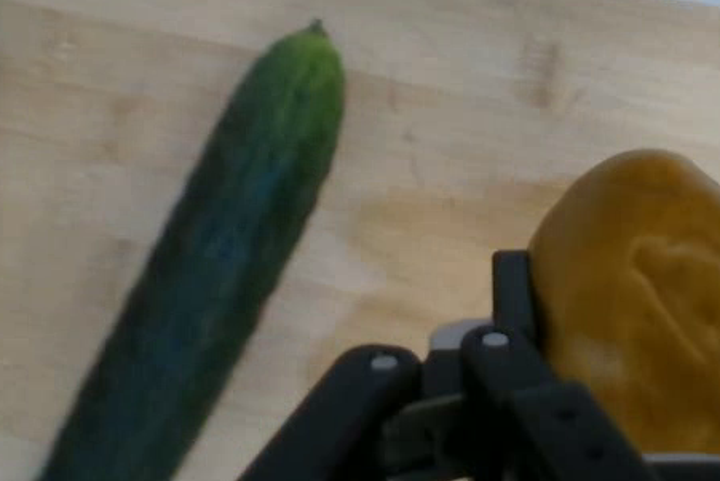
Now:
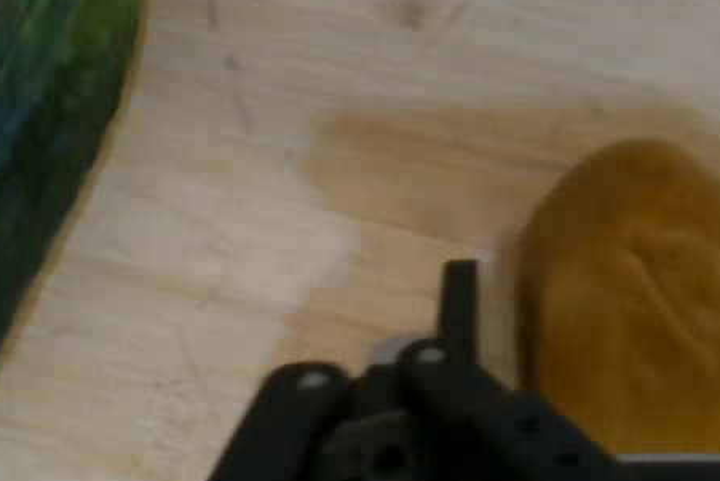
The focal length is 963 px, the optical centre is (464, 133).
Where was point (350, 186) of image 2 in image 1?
[499, 226]
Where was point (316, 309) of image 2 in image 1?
[476, 319]
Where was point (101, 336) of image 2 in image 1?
[315, 341]
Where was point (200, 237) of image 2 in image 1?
[387, 266]
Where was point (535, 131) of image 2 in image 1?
hidden
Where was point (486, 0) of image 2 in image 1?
[597, 87]
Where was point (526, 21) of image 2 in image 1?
[628, 102]
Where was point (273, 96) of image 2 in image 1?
[440, 160]
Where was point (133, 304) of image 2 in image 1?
[339, 317]
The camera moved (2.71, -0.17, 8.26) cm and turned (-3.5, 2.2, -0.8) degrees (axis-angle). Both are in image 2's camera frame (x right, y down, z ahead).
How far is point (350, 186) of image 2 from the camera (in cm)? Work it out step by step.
In image 1: (499, 226)
Lens distortion: small
Corrected for the turn = (499, 226) rotated by (3.5, -2.2, 0.8) degrees = (461, 167)
Shift in x = 461 - 350 = 111 px
Pixels from centre = 461 - 464 = -3 px
Depth = (focal length · move right - pixels from centre · move ahead) / shift = (963 · 2.71 - (-3) · 8.26) / 111 = (2609.73 - (-24.78)) / 111 = 2634.51 / 111 = 23.7 cm
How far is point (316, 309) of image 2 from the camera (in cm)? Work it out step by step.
In image 1: (476, 319)
Lens distortion: small
Corrected for the turn = (476, 319) rotated by (3.5, -2.2, 0.8) degrees = (437, 259)
Shift in x = 437 - 316 = 121 px
Pixels from centre = 437 - 464 = -27 px
Depth = (focal length · move right - pixels from centre · move ahead) / shift = (963 · 2.71 - (-27) · 8.26) / 121 = (2609.73 - (-223.02)) / 121 = 2832.75 / 121 = 23.4 cm
